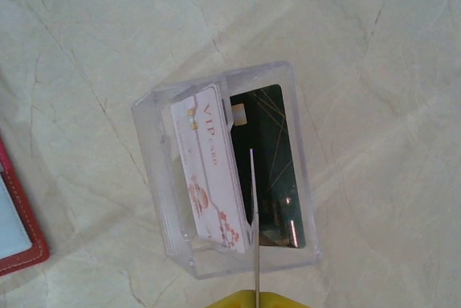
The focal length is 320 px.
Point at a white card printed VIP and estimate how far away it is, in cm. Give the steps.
Pixel: (210, 174)
Endpoints: (193, 91), (227, 247)
Size in pixels = sqrt((227 - 193)^2 + (247 - 91)^2) = 160 px
Actual size: about 8.7 cm
Depth = focal length * actual size / size in pixels = 320 * 8.7 / 160 = 17.4 cm
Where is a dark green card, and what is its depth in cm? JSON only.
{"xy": [277, 157], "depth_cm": 16.0}
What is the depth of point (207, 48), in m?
0.198
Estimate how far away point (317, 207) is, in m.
0.229
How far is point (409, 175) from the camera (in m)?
0.240
